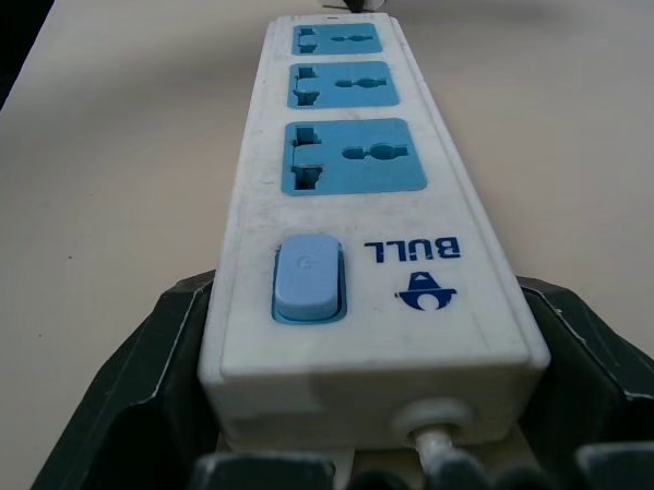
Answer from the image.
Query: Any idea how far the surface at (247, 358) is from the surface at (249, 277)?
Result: 1.6 centimetres.
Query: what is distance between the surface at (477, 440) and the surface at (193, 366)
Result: 5.3 centimetres.
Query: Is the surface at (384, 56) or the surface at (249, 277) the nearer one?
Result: The surface at (249, 277).
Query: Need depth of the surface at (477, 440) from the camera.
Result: 7.9 centimetres.
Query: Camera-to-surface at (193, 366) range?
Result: 6.5 centimetres.
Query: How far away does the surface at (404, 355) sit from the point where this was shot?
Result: 6.4 centimetres.
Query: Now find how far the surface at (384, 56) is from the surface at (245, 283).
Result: 10.8 centimetres.
